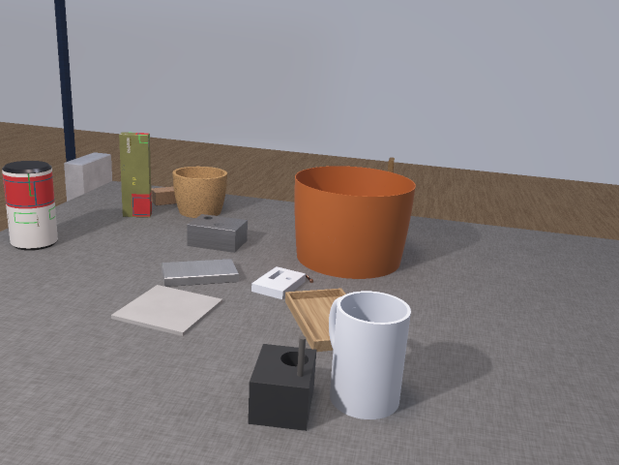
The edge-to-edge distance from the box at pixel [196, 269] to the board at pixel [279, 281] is 3.0 cm.
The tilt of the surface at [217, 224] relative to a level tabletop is 1 deg.
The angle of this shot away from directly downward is 71 deg.
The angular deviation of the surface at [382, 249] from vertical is 5 deg.
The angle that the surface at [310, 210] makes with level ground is 87 deg.
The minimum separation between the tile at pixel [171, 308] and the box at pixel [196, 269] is 0.7 cm.
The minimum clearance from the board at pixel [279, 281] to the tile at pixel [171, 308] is 5.0 cm.
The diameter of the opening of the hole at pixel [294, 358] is 2.6 cm.
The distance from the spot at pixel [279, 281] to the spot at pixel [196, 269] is 11.6 cm.
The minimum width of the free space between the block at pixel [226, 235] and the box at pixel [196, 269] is 5.7 cm.
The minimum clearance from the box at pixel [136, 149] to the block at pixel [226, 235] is 12.6 cm.
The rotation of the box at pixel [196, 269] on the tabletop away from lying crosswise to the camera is 17 deg.
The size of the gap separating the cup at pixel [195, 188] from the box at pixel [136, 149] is 3.8 cm.
